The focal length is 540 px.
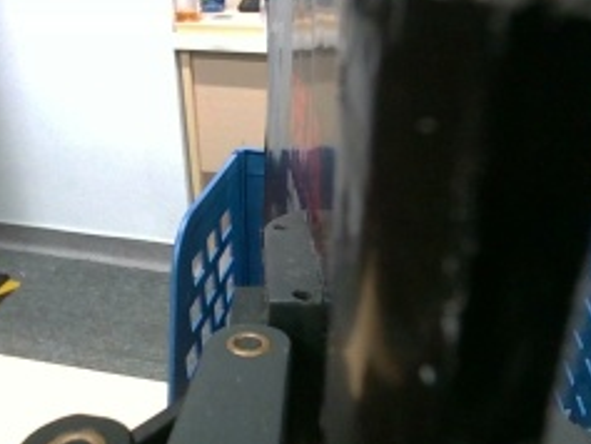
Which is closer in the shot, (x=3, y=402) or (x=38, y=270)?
(x=3, y=402)

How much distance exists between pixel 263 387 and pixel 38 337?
154.6 cm

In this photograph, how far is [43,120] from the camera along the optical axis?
60.64 inches

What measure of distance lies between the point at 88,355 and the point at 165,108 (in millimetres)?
681

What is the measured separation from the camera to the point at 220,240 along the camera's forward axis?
0.797 ft

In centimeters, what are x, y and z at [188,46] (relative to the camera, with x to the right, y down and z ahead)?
(-27.4, -44.7, 136.5)

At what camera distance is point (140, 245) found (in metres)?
1.698

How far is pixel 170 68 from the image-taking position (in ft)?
4.602

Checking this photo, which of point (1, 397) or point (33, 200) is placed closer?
point (1, 397)

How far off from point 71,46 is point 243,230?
135.8 cm

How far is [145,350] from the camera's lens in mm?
1384

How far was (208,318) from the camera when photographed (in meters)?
0.243

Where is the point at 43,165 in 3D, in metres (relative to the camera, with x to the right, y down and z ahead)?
(-0.770, -0.172, 1.619)

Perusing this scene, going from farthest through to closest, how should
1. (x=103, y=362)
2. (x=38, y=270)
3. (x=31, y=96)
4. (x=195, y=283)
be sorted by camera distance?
(x=38, y=270), (x=31, y=96), (x=103, y=362), (x=195, y=283)

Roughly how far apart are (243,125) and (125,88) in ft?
1.094

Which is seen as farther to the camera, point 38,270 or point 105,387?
point 38,270

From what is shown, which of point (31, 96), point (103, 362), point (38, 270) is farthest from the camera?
point (38, 270)

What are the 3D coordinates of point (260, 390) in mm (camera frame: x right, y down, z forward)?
(-4, 20, 65)

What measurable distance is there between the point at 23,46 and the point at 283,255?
63.08 inches

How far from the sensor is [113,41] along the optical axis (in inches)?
54.71

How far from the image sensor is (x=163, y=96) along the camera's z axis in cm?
144.1

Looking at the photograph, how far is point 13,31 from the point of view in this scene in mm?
1418

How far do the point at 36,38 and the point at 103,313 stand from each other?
77.1 cm
